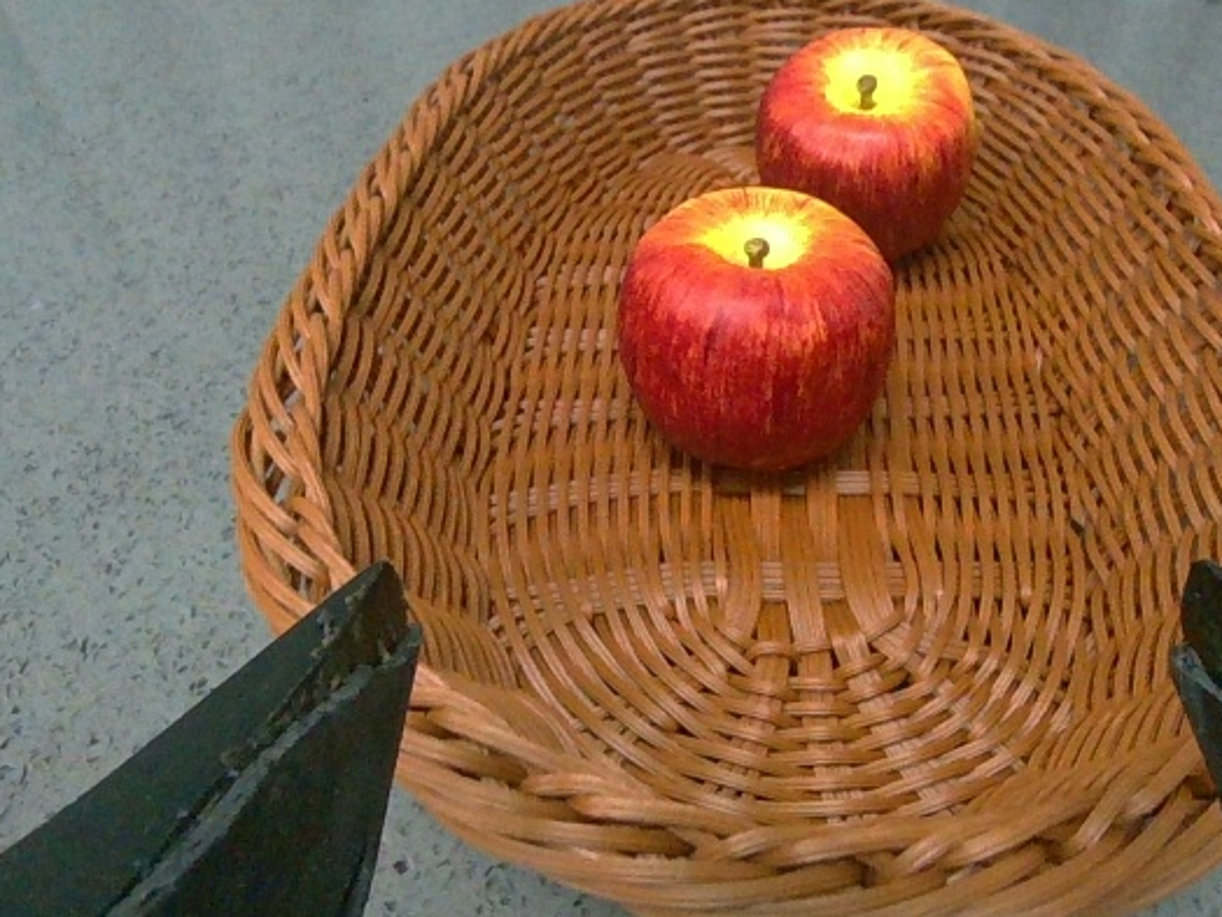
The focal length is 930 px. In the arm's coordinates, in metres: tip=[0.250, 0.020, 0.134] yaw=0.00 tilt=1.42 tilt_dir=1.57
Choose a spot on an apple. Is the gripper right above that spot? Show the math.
Apple: pixel (754, 302)
Spot straight below the gripper: (739, 810)
Gap right in the picture ~ 0.007 m
Gap up in the picture ~ 0.111 m
Picture right, in the arm's axes = (cos(yaw), sin(yaw)) = (cos(0.00), sin(0.00)) = (1.000, 0.000)
Picture up, in the arm's axes = (-sin(yaw), cos(yaw)) = (0.000, 1.000)
Move = gap right * picture right + gap up * picture up = 0.007 * (1.000, 0.000) + 0.111 * (0.000, 1.000) = (0.007, 0.111) m
Target = tip + move = (0.250, 0.020) + (0.007, 0.111) = (0.257, 0.131) m
Length of the move = sqrt(0.007**2 + 0.111**2) = 0.111 m
Lined up (within 0.02 m)? 0.111 >= 0.02, so no
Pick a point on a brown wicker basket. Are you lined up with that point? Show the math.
Brown wicker basket: pixel (864, 691)
Spot straight below the gripper: (739, 810)
Gap right in the picture ~ 0.033 m
Gap up in the picture ~ 0.051 m
Picture right, in the arm's axes = (cos(yaw), sin(yaw)) = (cos(0.00), sin(0.00)) = (1.000, 0.000)
Picture up, in the arm's axes = (-sin(yaw), cos(yaw)) = (0.000, 1.000)
Move = gap right * picture right + gap up * picture up = 0.033 * (1.000, 0.000) + 0.051 * (0.000, 1.000) = (0.033, 0.051) m
Target = tip + move = (0.250, 0.020) + (0.033, 0.051) = (0.283, 0.071) m
Length of the move = sqrt(0.033**2 + 0.051**2) = 0.061 m
Lined up (within 0.02 m)? 0.061 >= 0.02, so no
